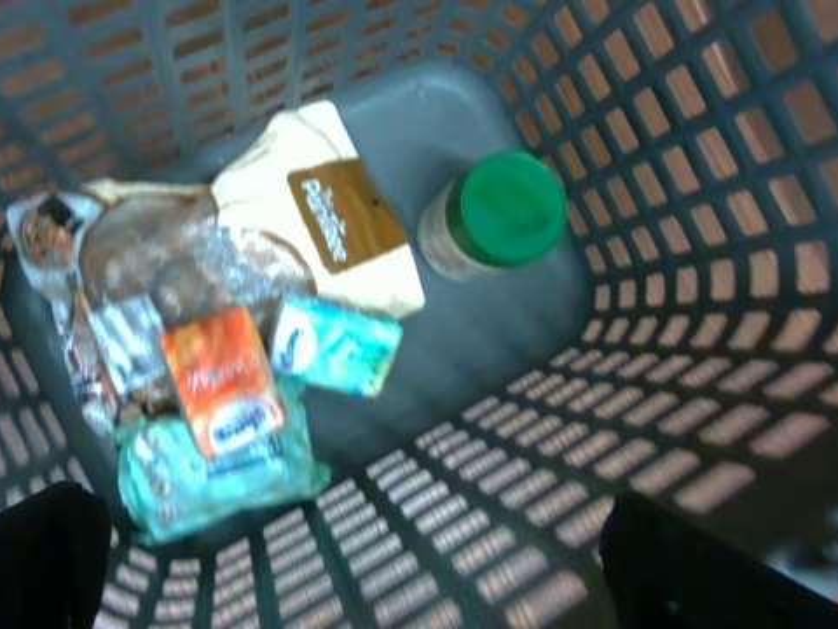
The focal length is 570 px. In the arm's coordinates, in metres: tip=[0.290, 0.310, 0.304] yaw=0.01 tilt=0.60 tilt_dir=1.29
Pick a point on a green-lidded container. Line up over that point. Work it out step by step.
Green-lidded container: at (496, 215)
Going straight down, the gripper lands at: (266, 419)
Offset right in the image: about 0.123 m
Offset up in the image: about 0.115 m
Image right, in the arm's axes = (cos(yaw), sin(yaw)) = (cos(0.01), sin(0.01)) = (1.000, 0.010)
Image up, in the arm's axes = (-sin(yaw), cos(yaw)) = (-0.010, 1.000)
Move = offset right * image right + offset up * image up = 0.123 * (1.000, 0.010) + 0.115 * (-0.010, 1.000) = (0.122, 0.116) m
Target = tip + move = (0.290, 0.310) + (0.122, 0.116) = (0.412, 0.426) m
Length of the move = sqrt(0.122^2 + 0.116^2) = 0.168 m
Lined up already (within 0.02 m)? 0.168 >= 0.02, so no
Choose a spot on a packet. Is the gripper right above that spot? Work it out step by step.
Packet: at (213, 350)
Going straight down, the gripper lands at: (266, 419)
Offset right in the image: about -0.030 m
Offset up in the image: about 0.037 m
Image right, in the arm's axes = (cos(yaw), sin(yaw)) = (cos(0.01), sin(0.01)) = (1.000, 0.010)
Image up, in the arm's axes = (-sin(yaw), cos(yaw)) = (-0.010, 1.000)
Move = offset right * image right + offset up * image up = -0.030 * (1.000, 0.010) + 0.037 * (-0.010, 1.000) = (-0.030, 0.037) m
Target = tip + move = (0.290, 0.310) + (-0.030, 0.037) = (0.260, 0.347) m
Length of the move = sqrt((-0.030)^2 + 0.037^2) = 0.048 m
Lined up (within 0.02 m)? 0.048 >= 0.02, so no
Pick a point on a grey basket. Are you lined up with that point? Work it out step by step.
Grey basket: at (671, 366)
Going straight down, the gripper lands at: (266, 419)
Offset right in the image: about 0.206 m
Offset up in the image: about 0.032 m
Image right, in the arm's axes = (cos(yaw), sin(yaw)) = (cos(0.01), sin(0.01)) = (1.000, 0.010)
Image up, in the arm's axes = (-sin(yaw), cos(yaw)) = (-0.010, 1.000)
Move = offset right * image right + offset up * image up = 0.206 * (1.000, 0.010) + 0.032 * (-0.010, 1.000) = (0.206, 0.034) m
Target = tip + move = (0.290, 0.310) + (0.206, 0.034) = (0.496, 0.344) m
Length of the move = sqrt(0.206^2 + 0.034^2) = 0.209 m
Lined up (within 0.02 m)? 0.209 >= 0.02, so no
